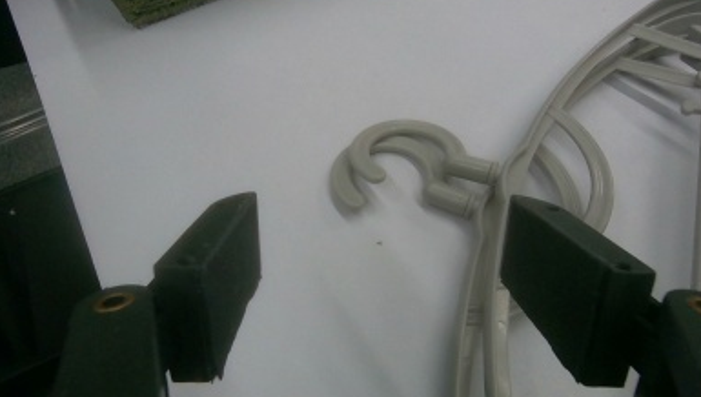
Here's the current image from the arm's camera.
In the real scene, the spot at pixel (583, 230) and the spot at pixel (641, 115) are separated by 0.231 m, point to point.
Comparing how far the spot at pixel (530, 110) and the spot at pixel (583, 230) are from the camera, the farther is the spot at pixel (530, 110).
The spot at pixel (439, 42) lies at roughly 0.301 m from the camera.
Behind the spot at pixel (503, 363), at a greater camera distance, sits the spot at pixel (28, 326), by 0.063 m.
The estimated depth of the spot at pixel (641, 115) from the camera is 0.255 m.
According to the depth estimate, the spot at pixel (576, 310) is 0.075 m from the camera.
